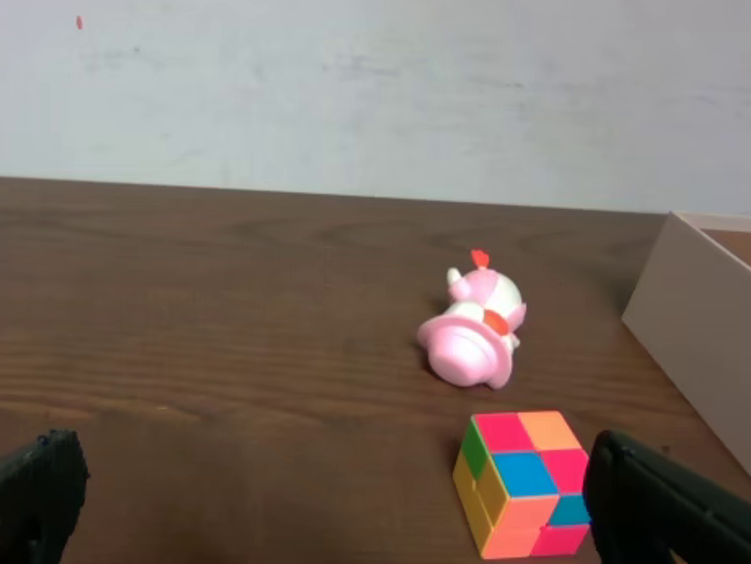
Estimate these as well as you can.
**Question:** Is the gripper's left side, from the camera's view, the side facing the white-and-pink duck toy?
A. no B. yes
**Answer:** A

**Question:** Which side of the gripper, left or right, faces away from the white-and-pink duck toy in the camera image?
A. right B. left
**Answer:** B

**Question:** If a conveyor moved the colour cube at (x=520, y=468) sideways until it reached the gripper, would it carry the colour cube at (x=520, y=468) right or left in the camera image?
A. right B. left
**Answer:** B

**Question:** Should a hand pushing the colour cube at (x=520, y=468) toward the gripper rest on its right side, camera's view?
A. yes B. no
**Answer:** A

